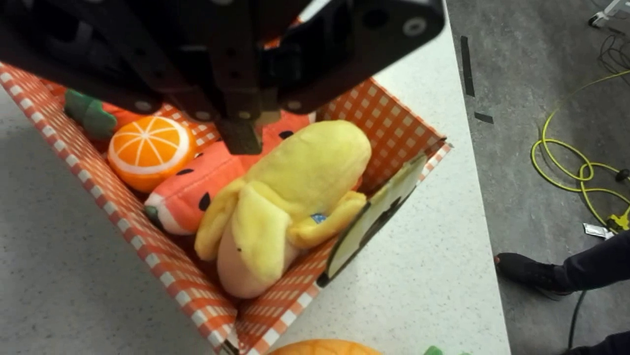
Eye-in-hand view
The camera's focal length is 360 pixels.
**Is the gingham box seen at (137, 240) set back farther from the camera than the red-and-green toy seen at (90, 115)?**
no

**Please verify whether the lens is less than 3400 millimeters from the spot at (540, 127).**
yes

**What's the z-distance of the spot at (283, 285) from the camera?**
181 millimeters

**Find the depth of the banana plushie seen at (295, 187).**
192 millimeters

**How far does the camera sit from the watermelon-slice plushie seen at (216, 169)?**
228 millimeters

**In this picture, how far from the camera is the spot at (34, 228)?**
240 millimeters

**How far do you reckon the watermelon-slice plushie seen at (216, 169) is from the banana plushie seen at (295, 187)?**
64 millimeters

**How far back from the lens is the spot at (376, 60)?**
98 millimeters

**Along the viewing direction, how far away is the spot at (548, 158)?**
1707 millimeters

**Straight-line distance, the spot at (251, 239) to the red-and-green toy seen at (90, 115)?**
158 millimeters

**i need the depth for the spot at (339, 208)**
193 millimeters

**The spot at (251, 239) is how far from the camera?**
168 millimeters

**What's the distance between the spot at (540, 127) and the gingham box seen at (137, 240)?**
2072 millimeters

